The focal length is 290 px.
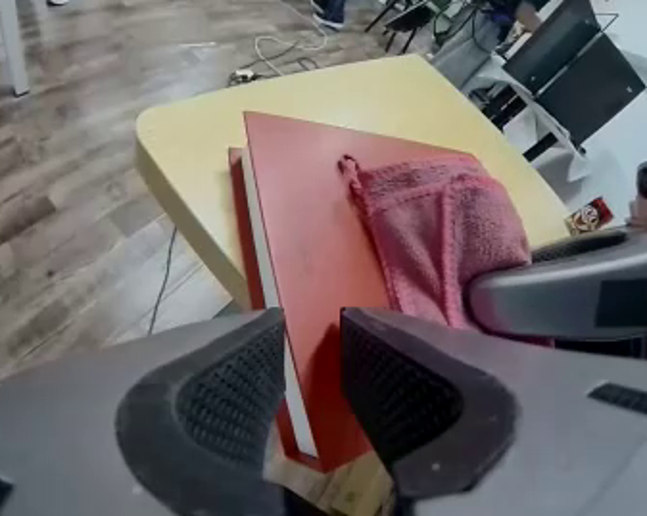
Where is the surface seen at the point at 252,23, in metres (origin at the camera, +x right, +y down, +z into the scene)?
(-0.462, -1.475, 1.416)

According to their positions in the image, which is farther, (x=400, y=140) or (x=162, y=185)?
(x=400, y=140)

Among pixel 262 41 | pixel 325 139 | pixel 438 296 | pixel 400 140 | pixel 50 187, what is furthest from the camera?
pixel 262 41

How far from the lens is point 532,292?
0.364ft

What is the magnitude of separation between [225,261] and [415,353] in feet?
0.336

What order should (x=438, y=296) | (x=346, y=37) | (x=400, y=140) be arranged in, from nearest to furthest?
1. (x=438, y=296)
2. (x=400, y=140)
3. (x=346, y=37)

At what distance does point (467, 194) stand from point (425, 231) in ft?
0.090

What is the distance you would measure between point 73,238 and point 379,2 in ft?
15.894

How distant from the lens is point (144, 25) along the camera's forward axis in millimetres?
977

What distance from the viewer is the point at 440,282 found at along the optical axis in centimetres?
13.8

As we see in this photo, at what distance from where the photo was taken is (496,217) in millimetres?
131

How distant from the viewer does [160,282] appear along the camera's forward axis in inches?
30.90

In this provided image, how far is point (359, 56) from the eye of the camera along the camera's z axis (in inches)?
78.31

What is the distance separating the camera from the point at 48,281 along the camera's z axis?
2.019 ft

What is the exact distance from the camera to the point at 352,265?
0.141 metres

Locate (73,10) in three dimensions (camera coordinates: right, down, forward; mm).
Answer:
(-1245, -1096, 771)

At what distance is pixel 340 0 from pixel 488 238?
265.5cm

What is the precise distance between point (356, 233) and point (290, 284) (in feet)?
0.155

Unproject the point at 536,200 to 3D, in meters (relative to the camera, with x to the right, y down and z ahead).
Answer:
(0.397, -0.083, 0.472)

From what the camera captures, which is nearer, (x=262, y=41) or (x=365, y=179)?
(x=365, y=179)

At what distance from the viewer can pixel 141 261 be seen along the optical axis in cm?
76.9

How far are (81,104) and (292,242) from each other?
1.177 m

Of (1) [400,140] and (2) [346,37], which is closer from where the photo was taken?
(1) [400,140]
